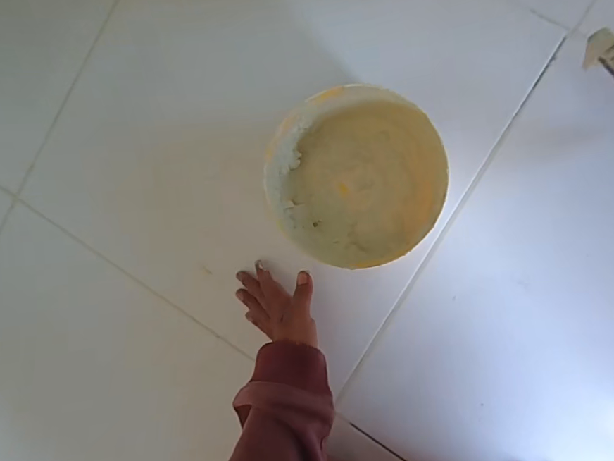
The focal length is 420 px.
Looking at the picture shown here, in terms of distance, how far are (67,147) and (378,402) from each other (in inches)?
19.96

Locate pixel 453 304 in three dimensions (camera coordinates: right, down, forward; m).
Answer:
(0.167, 0.084, 0.475)

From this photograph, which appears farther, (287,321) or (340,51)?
(340,51)

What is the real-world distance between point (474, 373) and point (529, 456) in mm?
103

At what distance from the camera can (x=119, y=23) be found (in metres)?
0.512

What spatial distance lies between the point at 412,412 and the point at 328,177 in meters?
0.292

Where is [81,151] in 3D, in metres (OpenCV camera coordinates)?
(-0.300, -0.104, 0.555)

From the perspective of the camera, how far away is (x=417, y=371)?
0.488 meters

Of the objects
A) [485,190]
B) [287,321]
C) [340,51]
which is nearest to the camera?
[287,321]

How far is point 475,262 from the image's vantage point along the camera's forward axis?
1.544 feet

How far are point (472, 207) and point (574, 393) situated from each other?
9.16 inches

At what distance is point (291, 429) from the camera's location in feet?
1.161

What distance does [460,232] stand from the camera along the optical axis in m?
0.471

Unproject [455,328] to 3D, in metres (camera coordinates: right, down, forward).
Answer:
(0.170, 0.112, 0.478)

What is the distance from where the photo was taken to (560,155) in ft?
1.480

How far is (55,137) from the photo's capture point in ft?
1.782

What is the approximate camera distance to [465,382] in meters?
0.478

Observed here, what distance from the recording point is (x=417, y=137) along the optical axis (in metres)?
0.462

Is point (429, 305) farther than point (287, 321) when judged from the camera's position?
Yes

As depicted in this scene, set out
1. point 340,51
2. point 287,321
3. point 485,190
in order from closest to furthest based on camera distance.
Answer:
1. point 287,321
2. point 485,190
3. point 340,51

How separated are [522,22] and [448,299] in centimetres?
31.9

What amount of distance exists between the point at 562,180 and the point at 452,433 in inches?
12.19
